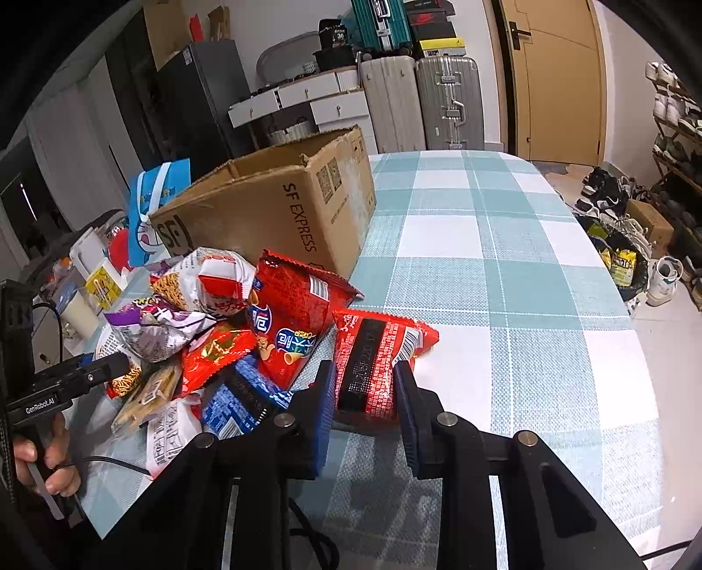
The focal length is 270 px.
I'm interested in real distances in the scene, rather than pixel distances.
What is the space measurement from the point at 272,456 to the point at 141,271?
23.03 inches

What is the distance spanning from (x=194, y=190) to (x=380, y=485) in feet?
1.224

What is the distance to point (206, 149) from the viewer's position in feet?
5.659

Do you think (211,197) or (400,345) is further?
(211,197)

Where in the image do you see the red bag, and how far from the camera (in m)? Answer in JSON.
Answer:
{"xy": [377, 364], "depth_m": 0.134}

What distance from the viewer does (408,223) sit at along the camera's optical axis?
300mm

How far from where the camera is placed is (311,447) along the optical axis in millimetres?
69

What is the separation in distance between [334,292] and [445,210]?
0.194 metres

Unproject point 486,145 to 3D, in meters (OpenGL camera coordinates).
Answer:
(1.021, 1.325, -1.783)

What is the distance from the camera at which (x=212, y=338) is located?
178 mm

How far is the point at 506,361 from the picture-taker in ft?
0.533

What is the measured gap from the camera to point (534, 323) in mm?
175

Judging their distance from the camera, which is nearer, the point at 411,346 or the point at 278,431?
the point at 278,431

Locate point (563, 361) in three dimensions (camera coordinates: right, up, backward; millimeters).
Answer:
(141, -40, -149)

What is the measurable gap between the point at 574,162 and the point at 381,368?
99.35 inches

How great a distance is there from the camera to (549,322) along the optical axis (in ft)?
0.566

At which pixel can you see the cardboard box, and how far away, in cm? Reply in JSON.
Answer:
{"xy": [281, 210], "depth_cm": 18.6}

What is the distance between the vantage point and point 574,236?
0.759 ft

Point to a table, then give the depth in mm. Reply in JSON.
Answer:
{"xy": [504, 272], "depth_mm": 218}

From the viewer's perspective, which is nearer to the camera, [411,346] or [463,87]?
[411,346]
